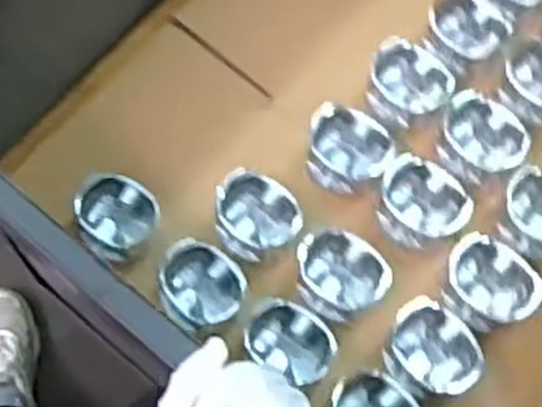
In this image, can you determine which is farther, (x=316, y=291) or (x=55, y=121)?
(x=55, y=121)

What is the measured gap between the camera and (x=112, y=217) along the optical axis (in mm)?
743

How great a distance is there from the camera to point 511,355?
739 millimetres

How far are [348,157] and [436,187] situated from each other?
3.20 inches

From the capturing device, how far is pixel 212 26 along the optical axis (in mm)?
854

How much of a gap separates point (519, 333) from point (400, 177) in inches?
6.76

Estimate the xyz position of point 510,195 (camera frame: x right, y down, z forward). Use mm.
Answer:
(211, -6, 771)

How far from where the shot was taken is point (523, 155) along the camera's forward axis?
76.3 centimetres

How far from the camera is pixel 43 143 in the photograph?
2.636 ft

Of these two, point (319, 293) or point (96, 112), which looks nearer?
point (319, 293)

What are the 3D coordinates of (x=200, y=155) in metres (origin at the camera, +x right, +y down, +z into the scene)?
(-0.071, -0.047, 0.819)

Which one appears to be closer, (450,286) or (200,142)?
(450,286)

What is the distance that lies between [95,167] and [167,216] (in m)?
0.09

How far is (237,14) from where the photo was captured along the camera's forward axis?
2.824ft

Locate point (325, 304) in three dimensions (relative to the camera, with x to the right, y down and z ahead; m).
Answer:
(0.046, 0.088, 0.721)

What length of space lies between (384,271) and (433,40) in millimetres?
247

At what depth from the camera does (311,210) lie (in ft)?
2.65

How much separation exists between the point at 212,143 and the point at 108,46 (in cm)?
15.2

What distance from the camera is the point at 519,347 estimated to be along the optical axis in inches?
29.21

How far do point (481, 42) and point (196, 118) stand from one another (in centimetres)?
28.4

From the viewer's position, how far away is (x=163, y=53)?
0.85 meters
